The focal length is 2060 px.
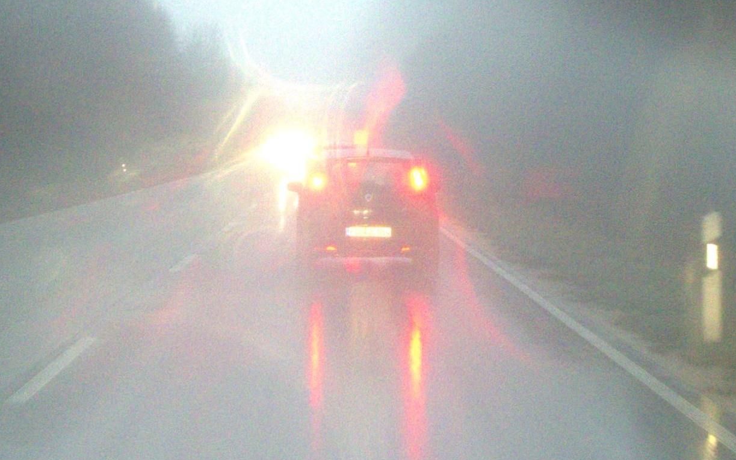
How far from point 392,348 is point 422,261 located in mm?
1021

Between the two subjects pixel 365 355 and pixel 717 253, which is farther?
pixel 365 355

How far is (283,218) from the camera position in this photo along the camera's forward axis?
22.9 meters

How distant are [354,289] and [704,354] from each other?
8.17m

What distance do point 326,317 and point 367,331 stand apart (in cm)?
49

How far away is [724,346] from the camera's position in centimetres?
1534

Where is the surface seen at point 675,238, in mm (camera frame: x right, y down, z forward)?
(2310, 61, 15541)

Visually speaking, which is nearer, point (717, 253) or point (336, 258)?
point (717, 253)

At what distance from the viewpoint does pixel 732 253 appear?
50.9 feet

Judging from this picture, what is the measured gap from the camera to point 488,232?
22939 millimetres

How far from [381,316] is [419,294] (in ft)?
1.62

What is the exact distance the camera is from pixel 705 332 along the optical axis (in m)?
15.5

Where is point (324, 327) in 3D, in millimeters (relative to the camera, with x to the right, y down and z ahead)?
(-490, 1080, 22990)

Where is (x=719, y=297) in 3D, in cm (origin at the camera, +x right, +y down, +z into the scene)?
(262, 49, 1547)

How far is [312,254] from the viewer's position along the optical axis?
75.8 ft

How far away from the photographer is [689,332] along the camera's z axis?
1650 cm

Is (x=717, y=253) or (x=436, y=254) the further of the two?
(x=436, y=254)

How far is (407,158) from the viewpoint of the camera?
2305cm

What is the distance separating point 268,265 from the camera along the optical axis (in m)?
22.9

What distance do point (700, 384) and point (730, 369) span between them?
1.46m

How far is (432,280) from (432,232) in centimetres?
56
